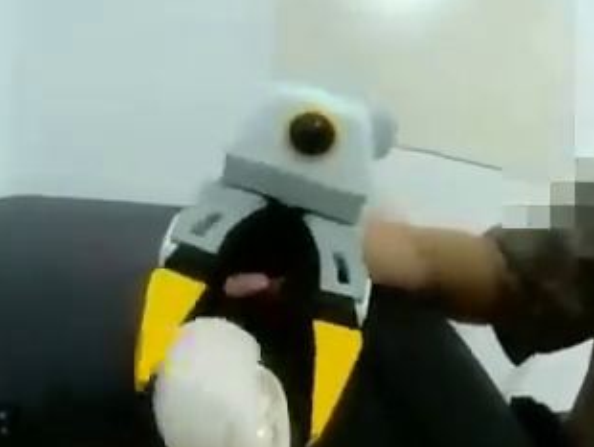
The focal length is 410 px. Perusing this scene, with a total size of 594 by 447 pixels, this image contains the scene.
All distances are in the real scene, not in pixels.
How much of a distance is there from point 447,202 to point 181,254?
0.642 m

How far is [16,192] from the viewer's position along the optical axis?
25.73 inches

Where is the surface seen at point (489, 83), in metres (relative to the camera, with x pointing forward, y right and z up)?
(0.664, 0.360, 0.266)

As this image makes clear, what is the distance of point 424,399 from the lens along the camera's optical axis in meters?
0.183

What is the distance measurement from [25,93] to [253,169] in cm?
66.5

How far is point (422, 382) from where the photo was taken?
0.201 meters

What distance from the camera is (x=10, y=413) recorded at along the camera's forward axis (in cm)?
11.8

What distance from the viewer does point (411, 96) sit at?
67.1cm

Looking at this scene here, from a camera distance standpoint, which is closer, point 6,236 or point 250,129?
point 250,129

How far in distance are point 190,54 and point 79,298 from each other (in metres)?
0.517

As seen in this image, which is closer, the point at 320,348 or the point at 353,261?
the point at 320,348

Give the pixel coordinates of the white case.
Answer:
(223, 428)

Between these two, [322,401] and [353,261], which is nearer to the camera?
[322,401]

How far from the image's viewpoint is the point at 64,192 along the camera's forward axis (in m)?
0.663

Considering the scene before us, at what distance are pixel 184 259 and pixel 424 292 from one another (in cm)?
23.5

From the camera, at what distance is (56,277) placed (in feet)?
0.899

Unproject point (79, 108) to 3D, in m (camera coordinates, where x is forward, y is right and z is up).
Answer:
(0.635, -0.378, 0.219)

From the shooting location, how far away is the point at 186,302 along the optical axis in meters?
0.142
